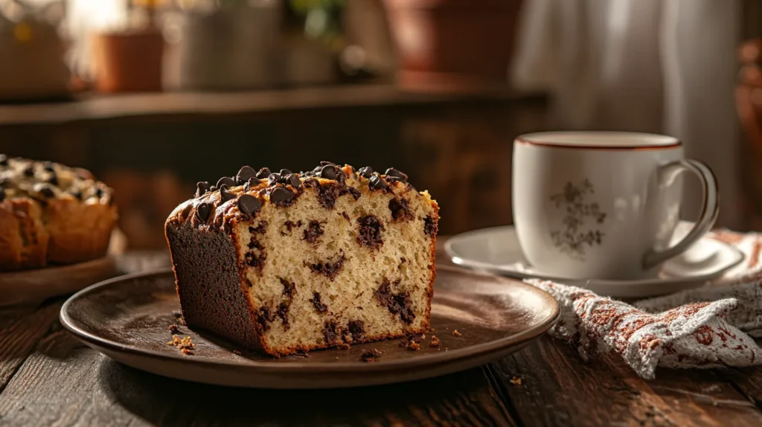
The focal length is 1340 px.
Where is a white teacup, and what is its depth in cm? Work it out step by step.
Position in the image: (603, 201)
Opposite edges: (513, 200), (717, 204)
Span in pixels = sqrt((717 - 513)^2 + (204 - 200)^2) = 204 px
Real span: about 10.7 cm
Distance from the camera = focal length * real span / span in pixels = 1340 * 10.7 / 204 = 70.3 cm
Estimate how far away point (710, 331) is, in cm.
57.6
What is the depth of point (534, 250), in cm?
72.5
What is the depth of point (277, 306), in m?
0.61
